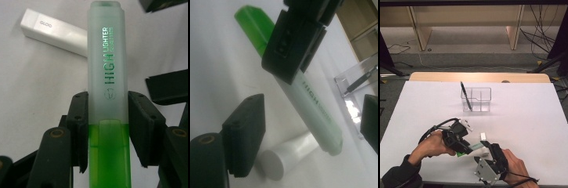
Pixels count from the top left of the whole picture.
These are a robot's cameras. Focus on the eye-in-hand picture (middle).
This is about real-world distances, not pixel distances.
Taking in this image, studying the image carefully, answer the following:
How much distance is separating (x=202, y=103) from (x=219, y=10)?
0.396 ft

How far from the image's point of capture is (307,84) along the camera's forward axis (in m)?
0.121

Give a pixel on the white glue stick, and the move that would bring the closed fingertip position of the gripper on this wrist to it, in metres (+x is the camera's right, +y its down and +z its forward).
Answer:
[289,153], offset (-0.013, 0.046, 0.038)

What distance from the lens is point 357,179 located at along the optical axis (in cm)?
23.8

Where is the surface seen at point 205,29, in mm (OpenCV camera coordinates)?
(-80, -66, 179)

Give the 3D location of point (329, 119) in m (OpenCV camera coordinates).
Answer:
(0.034, 0.019, 0.123)

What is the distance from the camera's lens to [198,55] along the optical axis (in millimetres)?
162

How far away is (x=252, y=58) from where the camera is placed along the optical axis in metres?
0.206

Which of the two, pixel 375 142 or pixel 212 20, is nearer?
pixel 375 142

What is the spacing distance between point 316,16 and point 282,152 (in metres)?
0.110

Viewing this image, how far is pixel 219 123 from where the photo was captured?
147 millimetres

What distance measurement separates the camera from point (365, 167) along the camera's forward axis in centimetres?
26.7

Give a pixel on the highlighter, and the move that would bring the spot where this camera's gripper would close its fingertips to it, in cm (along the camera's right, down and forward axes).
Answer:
[316,114], offset (0.5, 0.7, 0.6)

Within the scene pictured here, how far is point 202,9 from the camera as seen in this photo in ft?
0.616

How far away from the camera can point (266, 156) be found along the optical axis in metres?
0.148

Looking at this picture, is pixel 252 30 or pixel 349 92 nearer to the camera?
pixel 252 30

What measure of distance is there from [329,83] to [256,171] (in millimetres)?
210

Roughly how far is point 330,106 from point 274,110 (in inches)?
4.71

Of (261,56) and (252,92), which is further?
(252,92)
